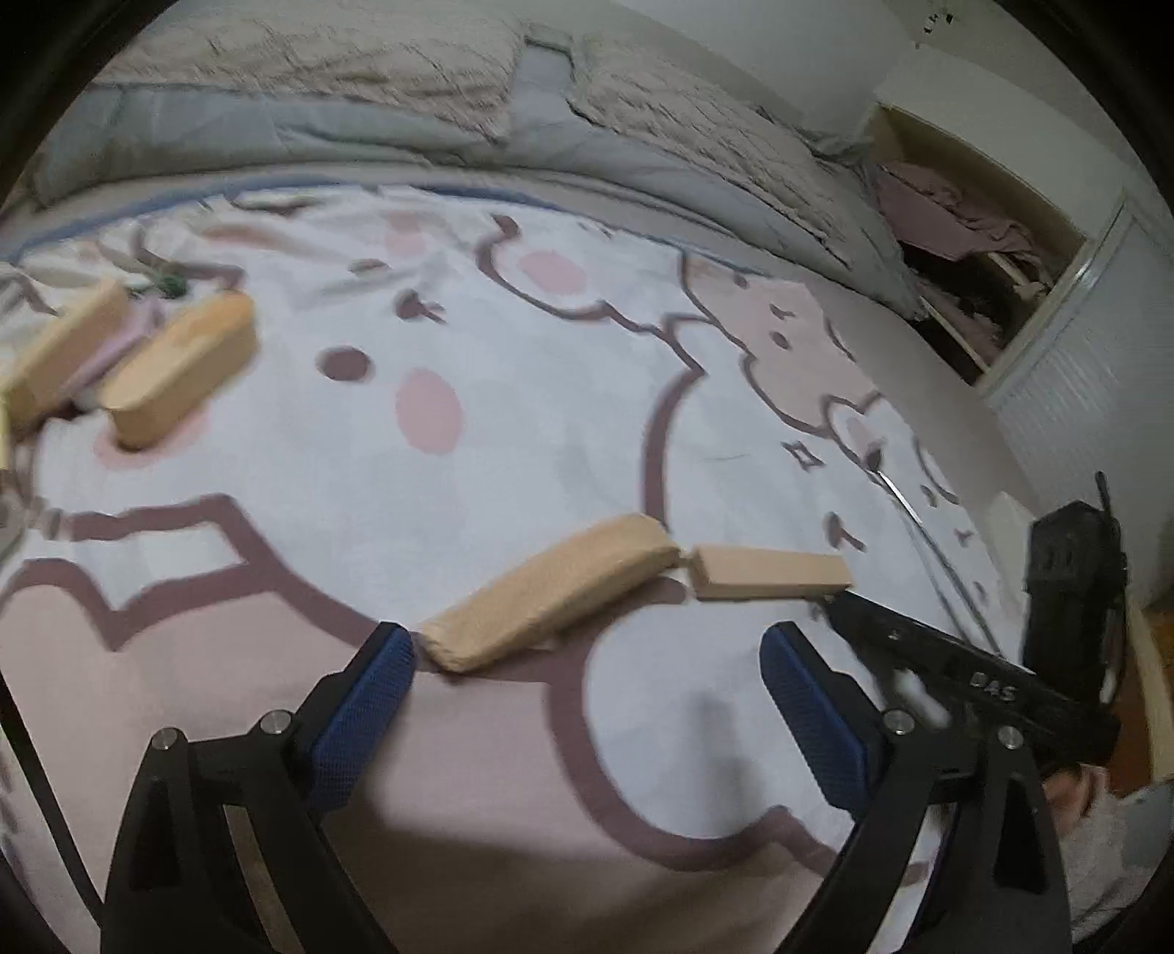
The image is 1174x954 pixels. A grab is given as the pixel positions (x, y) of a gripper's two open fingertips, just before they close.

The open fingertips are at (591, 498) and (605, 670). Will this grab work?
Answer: Yes

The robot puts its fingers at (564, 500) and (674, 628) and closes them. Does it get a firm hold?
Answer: Yes

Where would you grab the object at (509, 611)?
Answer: [[522, 538], [597, 649]]

